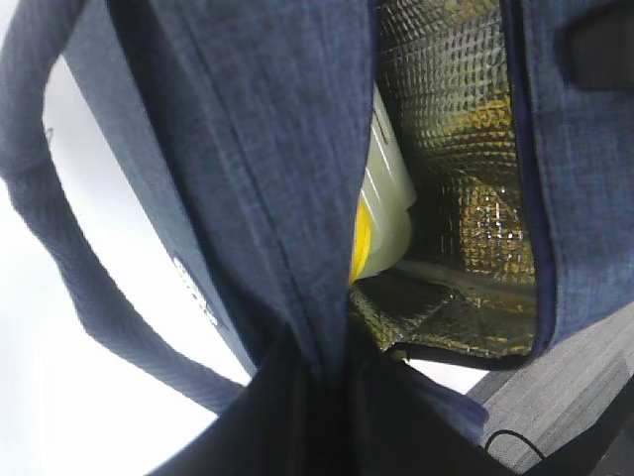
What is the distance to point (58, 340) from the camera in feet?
0.643

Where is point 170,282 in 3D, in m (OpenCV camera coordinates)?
(-0.068, 0.026, 0.221)

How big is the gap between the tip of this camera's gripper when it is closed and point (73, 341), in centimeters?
13.0

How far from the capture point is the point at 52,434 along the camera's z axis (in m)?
0.199

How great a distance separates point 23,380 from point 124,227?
70 mm

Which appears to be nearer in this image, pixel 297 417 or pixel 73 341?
pixel 297 417

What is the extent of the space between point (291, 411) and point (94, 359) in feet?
0.511

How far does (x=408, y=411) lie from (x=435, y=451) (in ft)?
0.038

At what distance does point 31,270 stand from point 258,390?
0.149 m

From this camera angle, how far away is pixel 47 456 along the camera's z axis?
0.199m

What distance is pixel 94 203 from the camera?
0.668ft

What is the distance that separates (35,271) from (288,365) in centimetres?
14.6

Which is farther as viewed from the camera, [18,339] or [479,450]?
[18,339]

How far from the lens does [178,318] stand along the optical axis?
0.225m

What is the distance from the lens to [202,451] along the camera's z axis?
6.6cm

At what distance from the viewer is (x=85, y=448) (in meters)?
0.205

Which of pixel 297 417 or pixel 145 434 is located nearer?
pixel 297 417

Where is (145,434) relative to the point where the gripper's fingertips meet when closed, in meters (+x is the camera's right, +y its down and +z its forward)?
(-0.079, 0.060, 0.095)

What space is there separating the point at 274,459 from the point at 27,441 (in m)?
0.182

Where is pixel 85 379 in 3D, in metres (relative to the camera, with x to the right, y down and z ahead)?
(-0.097, 0.064, 0.202)

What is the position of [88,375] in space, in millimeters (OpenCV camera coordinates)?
(-96, 62, 202)

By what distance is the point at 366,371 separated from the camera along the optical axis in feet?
0.300

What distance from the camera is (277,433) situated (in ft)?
0.232

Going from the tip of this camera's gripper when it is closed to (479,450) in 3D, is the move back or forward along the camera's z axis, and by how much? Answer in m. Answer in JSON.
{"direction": "back", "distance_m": 0.053}
